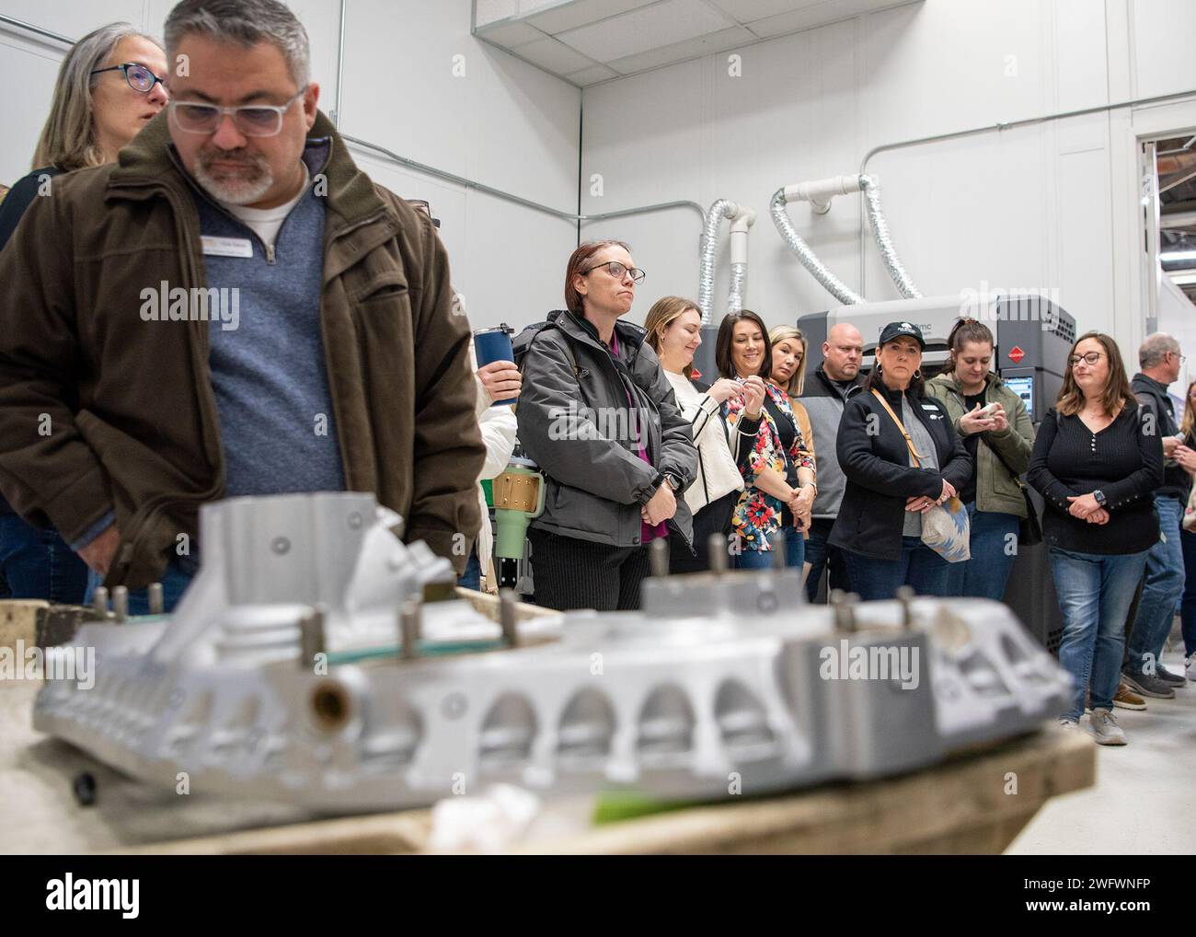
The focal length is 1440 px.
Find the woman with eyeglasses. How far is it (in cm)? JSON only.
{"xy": [1095, 518], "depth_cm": 471.6}
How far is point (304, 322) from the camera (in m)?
2.530
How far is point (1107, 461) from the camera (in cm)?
478.7
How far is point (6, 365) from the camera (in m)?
2.470
